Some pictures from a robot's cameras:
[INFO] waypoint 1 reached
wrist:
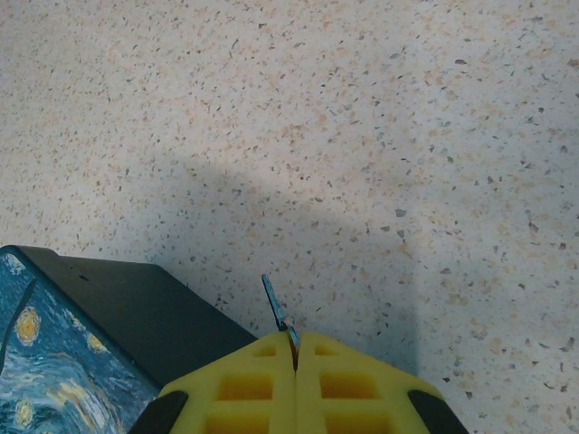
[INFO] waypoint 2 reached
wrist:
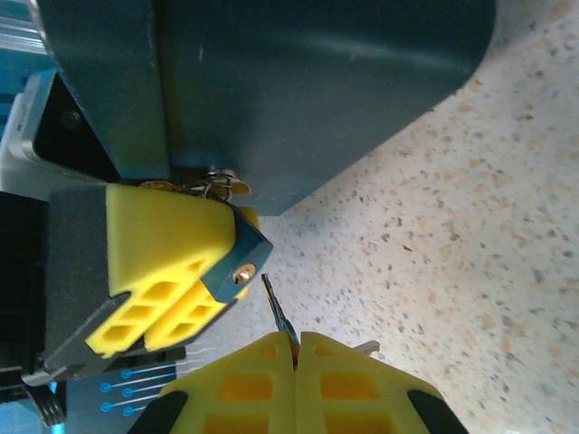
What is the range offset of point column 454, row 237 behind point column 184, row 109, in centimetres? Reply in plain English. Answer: 3.9 centimeters behind.
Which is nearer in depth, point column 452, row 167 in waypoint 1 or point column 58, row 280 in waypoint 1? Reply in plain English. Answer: Point column 58, row 280 in waypoint 1 is the nearer one.
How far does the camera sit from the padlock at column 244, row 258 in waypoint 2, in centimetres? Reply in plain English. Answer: The depth is 10.7 centimeters.
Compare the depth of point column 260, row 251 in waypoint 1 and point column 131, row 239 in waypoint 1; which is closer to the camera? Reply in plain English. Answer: Point column 260, row 251 in waypoint 1 is nearer.
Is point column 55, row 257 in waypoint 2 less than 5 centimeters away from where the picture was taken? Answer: No
